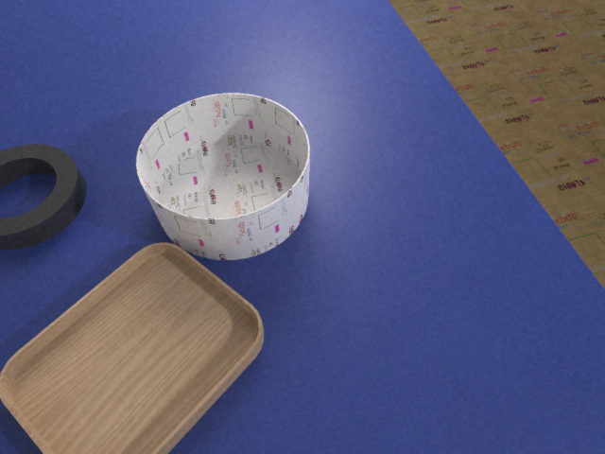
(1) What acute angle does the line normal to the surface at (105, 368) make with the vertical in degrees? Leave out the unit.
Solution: 0
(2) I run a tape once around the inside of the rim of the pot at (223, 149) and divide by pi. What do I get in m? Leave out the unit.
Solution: 0.15
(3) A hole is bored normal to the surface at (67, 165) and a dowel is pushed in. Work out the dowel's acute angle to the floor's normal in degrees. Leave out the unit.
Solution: 0
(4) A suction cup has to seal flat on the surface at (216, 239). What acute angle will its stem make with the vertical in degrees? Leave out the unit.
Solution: 89
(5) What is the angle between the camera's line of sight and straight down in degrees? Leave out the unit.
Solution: 35
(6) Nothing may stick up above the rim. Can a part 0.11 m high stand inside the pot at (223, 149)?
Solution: No
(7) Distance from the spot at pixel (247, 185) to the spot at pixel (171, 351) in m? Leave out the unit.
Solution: 0.18
